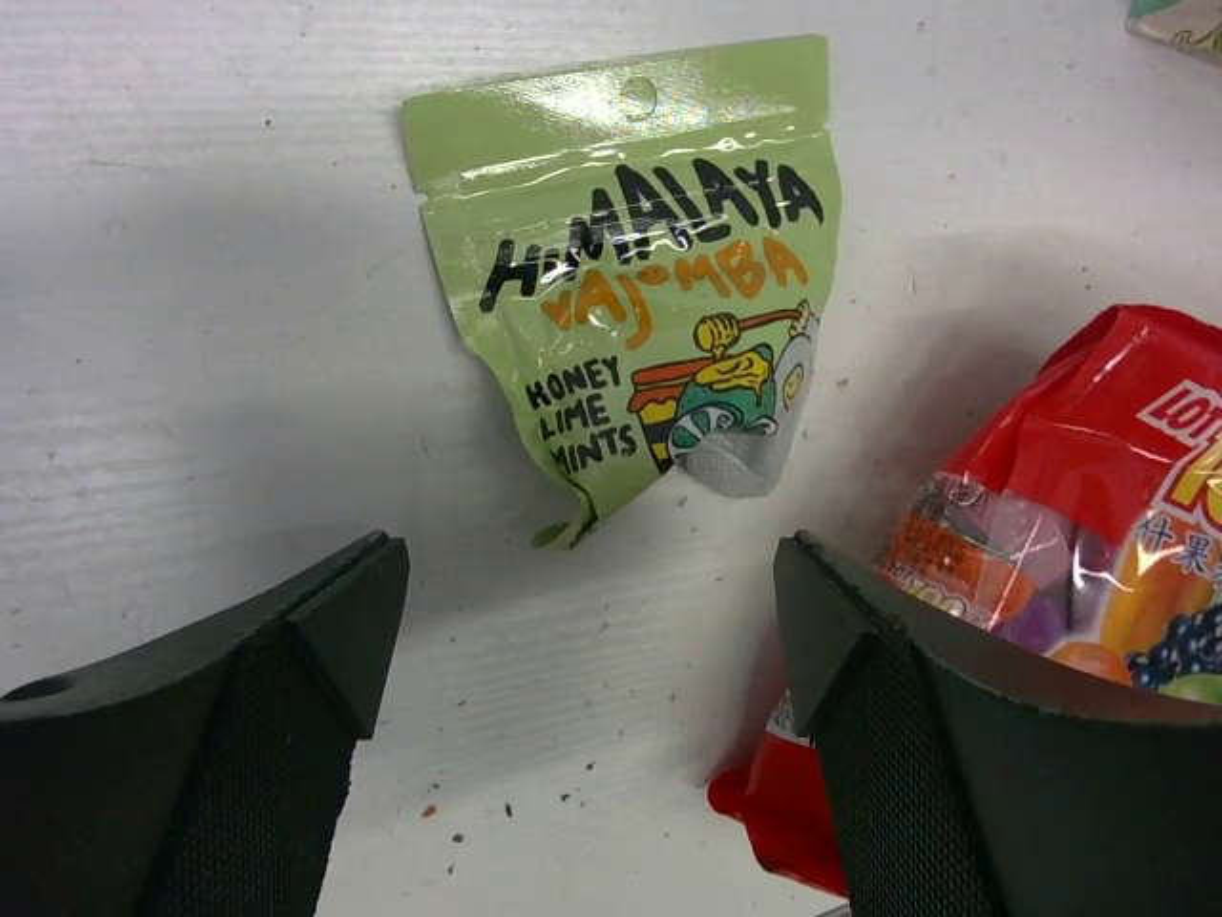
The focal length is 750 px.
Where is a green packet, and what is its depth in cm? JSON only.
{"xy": [634, 214], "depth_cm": 14.8}
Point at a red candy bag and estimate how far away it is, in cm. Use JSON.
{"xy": [1066, 533], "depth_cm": 16.7}
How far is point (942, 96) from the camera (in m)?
0.171
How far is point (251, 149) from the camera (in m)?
0.126
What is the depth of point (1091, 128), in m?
0.189
